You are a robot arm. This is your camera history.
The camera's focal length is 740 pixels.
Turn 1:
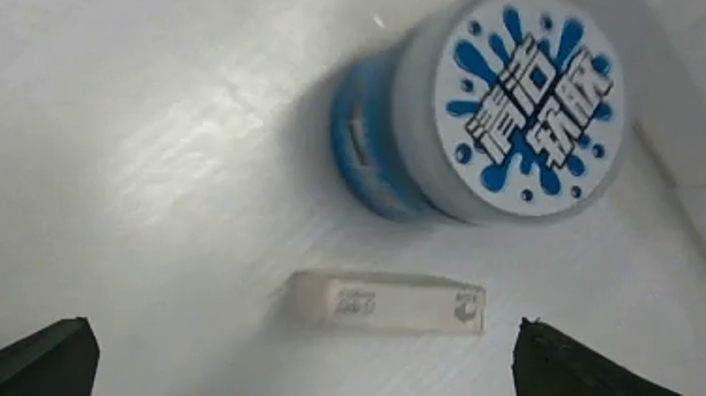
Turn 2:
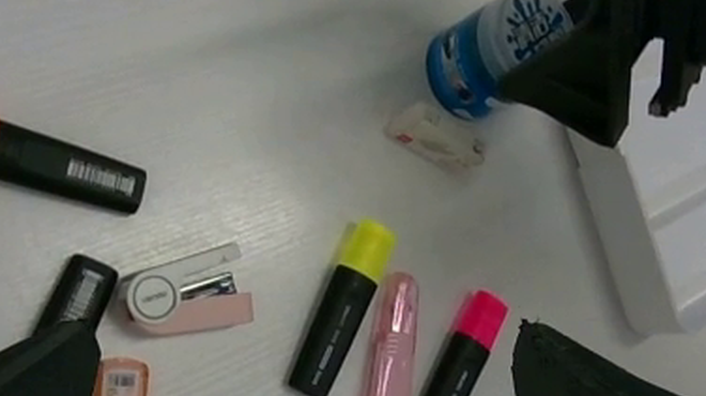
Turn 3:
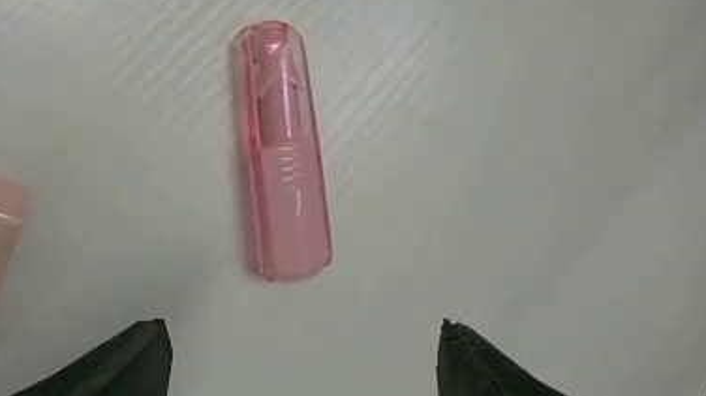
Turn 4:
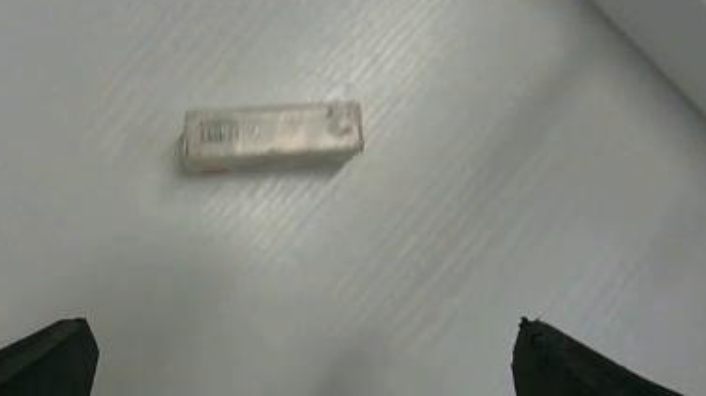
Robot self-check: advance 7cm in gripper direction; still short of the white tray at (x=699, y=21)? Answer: Yep
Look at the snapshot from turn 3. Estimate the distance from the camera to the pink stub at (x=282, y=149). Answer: 23.6cm
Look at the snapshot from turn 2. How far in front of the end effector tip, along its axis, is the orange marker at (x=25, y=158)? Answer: 16.7cm
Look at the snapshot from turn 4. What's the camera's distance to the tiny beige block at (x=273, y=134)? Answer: 22.3cm
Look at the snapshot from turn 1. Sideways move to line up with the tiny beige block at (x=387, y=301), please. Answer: 2.4cm right
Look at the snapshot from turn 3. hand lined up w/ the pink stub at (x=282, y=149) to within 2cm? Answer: Nope
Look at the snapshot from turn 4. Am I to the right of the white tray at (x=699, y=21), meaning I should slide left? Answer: Nope
